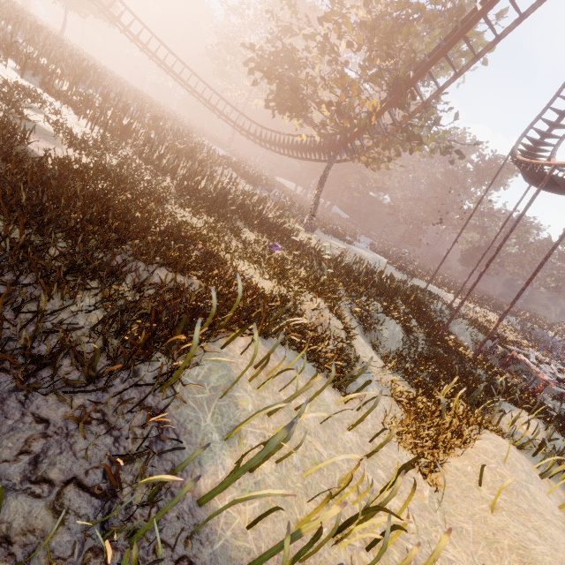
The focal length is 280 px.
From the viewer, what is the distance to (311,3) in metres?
44.4

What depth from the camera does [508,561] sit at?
4.57 meters

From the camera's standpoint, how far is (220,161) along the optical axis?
964 inches

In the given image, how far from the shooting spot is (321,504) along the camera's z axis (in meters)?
3.18

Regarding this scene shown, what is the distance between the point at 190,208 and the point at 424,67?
1429 centimetres

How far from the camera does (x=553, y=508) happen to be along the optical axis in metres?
6.02

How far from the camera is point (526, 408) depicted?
1150cm

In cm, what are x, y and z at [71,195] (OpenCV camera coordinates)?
(-428, -176, 571)

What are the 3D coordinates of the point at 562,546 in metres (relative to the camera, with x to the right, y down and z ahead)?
(4.92, 4.64, 4.96)

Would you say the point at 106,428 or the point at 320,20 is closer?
the point at 106,428

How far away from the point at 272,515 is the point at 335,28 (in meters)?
20.3

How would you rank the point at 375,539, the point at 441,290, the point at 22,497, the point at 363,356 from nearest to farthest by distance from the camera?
the point at 22,497
the point at 375,539
the point at 363,356
the point at 441,290

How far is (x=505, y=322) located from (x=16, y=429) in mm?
36303

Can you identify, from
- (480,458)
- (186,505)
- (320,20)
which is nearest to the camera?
(186,505)

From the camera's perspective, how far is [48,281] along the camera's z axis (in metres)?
3.48

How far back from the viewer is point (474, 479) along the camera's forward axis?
6.29 m

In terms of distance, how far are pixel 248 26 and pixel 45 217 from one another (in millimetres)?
55272

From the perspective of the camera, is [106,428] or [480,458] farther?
[480,458]

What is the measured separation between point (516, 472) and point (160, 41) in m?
39.5

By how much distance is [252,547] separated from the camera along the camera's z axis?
104 inches

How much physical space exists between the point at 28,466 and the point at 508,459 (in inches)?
370

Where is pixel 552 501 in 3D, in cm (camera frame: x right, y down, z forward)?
(595, 484, 623)

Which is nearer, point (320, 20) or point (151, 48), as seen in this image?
point (320, 20)
